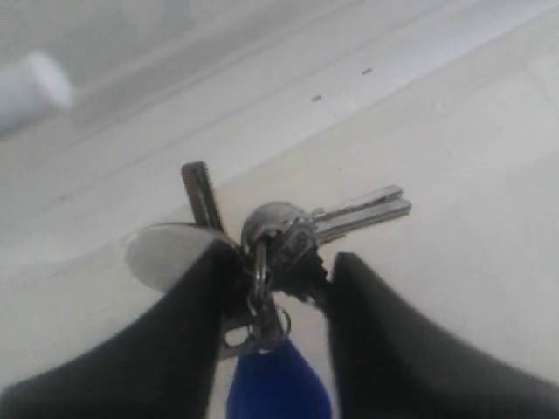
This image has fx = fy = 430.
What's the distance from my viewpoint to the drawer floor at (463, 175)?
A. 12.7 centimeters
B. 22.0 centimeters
B.
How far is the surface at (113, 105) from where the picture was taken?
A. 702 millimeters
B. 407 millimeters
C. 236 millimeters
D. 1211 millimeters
C.
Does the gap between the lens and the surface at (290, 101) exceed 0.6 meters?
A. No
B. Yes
A.
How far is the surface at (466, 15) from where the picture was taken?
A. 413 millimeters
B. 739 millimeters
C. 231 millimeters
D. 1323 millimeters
C.
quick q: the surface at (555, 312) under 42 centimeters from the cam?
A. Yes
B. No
A.
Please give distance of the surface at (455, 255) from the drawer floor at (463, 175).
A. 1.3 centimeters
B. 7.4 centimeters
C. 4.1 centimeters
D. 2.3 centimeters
C.
